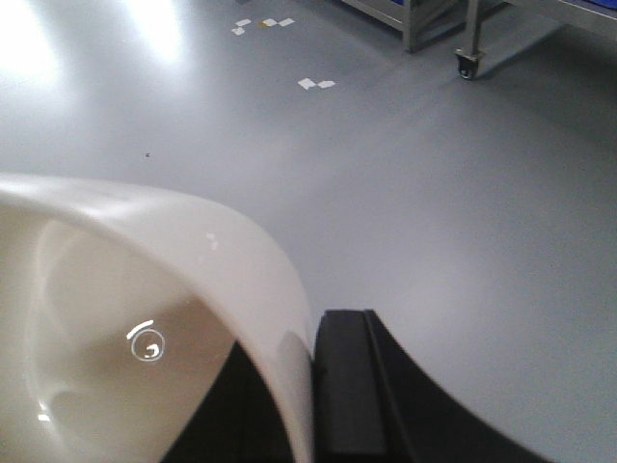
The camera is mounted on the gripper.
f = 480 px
larger camera distance the surface at (309, 163) or the surface at (92, 40) = The surface at (92, 40)
depth order the surface at (39, 390) vs the surface at (301, 386) - farther = The surface at (39, 390)
spatial distance the surface at (309, 163) to the surface at (188, 29) = 115 cm
the surface at (285, 139) depth from viewpoint = 167 cm
distance from camera to the surface at (168, 100) = 191 cm
the surface at (188, 29) range from camera = 229 cm
